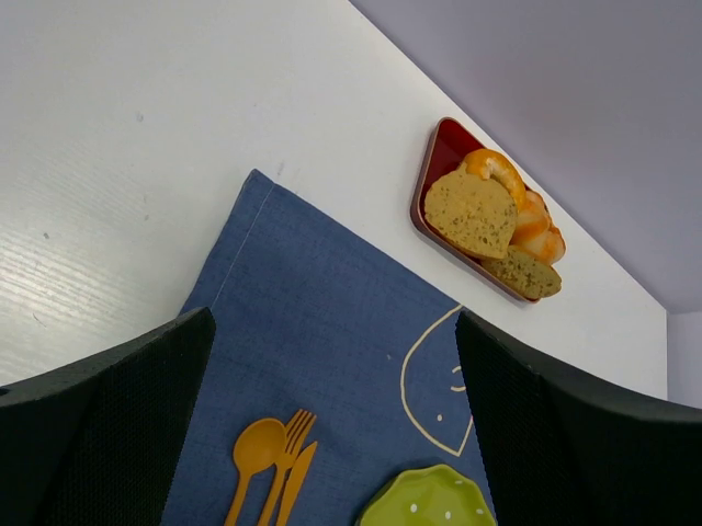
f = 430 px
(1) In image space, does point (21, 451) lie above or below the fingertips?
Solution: Below.
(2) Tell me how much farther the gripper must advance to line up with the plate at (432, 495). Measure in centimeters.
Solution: About 1.1 centimeters.
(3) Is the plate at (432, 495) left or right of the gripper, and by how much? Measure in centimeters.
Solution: 8.7 centimeters right.
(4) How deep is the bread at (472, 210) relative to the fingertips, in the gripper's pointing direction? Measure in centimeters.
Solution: About 27.4 centimeters.
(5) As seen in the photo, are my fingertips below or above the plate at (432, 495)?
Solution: Above.
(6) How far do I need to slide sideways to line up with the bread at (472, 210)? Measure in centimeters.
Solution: 14.0 centimeters right.
